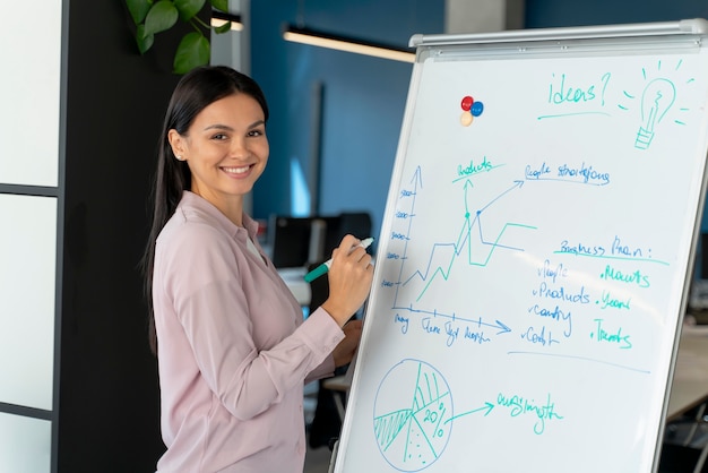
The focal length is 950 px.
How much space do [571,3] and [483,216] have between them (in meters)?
5.75

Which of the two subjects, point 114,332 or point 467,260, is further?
point 114,332

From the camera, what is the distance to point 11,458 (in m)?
2.62

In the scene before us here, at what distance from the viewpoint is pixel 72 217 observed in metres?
2.41

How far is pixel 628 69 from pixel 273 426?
957 millimetres

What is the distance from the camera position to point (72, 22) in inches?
93.1

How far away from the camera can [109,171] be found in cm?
252

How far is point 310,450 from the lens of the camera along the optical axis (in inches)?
195

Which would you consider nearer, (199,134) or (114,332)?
(199,134)

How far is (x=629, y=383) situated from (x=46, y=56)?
5.32 ft

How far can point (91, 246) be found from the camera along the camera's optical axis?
2.47 meters

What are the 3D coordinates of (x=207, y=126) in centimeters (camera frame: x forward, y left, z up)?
(184, 28, 21)

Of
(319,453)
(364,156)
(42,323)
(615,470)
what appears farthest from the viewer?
(364,156)

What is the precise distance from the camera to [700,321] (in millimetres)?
4758

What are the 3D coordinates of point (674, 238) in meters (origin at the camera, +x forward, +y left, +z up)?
(1.66, -0.56, 0.00)

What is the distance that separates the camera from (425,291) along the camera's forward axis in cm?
197

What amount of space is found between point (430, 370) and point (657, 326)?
0.48m

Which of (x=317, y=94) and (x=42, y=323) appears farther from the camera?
(x=317, y=94)

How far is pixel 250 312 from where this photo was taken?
6.01 ft

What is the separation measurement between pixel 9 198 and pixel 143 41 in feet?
1.78

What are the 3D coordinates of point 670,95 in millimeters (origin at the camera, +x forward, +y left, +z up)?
(1716, -569, 253)

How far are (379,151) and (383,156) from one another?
0.08 m

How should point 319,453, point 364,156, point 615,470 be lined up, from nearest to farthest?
point 615,470
point 319,453
point 364,156
